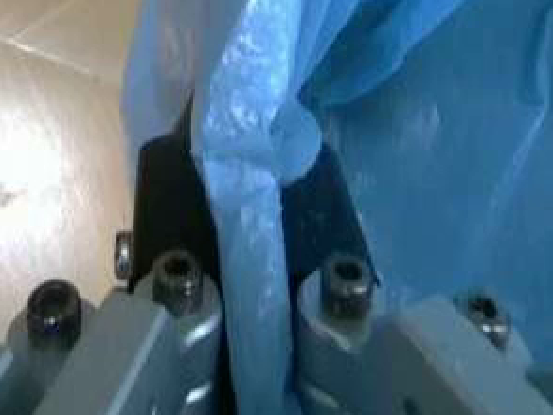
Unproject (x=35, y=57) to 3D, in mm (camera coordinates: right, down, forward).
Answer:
(-281, -131, 680)

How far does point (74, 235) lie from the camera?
2.237ft

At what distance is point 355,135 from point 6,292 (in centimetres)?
53.7

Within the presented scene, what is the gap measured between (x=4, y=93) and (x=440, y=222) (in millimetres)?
574

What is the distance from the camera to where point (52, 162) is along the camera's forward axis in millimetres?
680

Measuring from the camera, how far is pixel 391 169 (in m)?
0.241

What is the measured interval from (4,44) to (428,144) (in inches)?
22.87

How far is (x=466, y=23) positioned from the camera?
0.757 ft

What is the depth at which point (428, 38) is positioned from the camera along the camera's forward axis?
232 millimetres

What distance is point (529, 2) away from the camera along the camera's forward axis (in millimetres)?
229

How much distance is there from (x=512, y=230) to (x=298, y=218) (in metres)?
0.152

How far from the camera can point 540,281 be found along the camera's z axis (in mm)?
238

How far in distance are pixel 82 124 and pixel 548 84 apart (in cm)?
56.2

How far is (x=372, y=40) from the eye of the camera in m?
0.211

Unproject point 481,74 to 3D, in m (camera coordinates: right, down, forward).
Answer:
(0.074, -0.037, 0.235)

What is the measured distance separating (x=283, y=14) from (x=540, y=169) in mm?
164

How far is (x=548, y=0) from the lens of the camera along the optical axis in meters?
0.228

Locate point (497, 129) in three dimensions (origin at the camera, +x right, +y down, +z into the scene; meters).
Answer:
(0.079, -0.022, 0.237)
